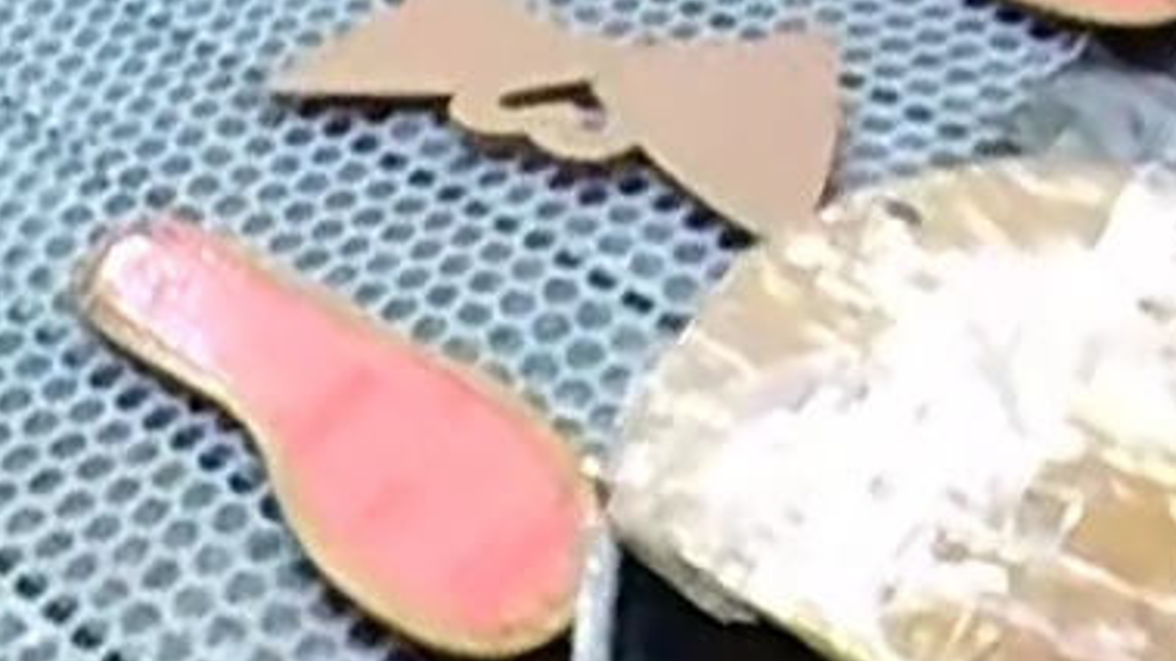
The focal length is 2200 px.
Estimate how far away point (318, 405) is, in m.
0.66
